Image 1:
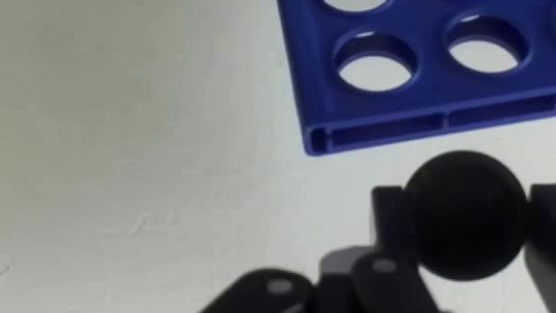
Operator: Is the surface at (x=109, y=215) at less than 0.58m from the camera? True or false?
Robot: True.
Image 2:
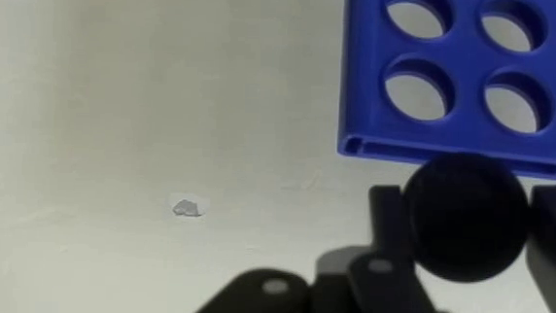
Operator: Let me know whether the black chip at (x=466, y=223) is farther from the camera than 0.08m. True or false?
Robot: True.
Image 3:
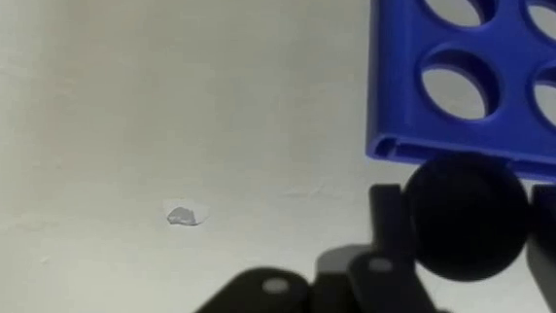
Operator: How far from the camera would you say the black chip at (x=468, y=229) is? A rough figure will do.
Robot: Approximately 0.16m.
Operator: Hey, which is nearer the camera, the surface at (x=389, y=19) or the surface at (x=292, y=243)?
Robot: The surface at (x=389, y=19).
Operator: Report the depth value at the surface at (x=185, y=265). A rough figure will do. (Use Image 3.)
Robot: Estimated at 0.33m.
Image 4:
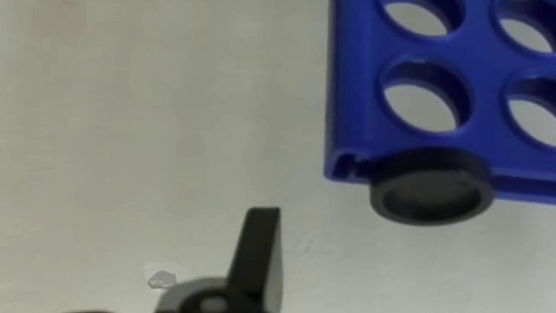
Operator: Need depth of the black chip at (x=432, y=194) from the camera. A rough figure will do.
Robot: Estimated at 0.17m.
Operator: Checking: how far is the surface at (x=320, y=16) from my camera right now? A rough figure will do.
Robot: Roughly 0.38m from the viewpoint.
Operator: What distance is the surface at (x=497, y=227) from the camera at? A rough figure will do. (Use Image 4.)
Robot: It's about 0.34m away.
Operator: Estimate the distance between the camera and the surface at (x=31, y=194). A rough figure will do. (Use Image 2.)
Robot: Approximately 0.36m.
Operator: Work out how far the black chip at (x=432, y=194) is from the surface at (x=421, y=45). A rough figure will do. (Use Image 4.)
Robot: Looks like 0.04m.
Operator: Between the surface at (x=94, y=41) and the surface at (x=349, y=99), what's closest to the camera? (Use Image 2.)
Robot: the surface at (x=349, y=99)
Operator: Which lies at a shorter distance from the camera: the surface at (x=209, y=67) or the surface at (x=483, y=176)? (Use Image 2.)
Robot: The surface at (x=483, y=176) is closer to the camera.
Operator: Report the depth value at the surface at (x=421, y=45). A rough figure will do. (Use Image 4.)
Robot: 0.18m or so.
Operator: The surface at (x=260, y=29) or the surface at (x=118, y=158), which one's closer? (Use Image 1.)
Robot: Should be the surface at (x=118, y=158).
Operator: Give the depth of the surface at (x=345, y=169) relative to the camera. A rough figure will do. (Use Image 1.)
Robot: About 0.38m from the camera.
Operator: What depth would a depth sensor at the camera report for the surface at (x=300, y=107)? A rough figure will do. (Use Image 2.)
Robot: Estimated at 0.39m.
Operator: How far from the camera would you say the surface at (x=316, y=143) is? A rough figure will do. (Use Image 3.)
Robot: Close to 0.35m.
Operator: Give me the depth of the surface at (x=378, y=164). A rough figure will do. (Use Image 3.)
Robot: The camera is 0.35m from the surface at (x=378, y=164).
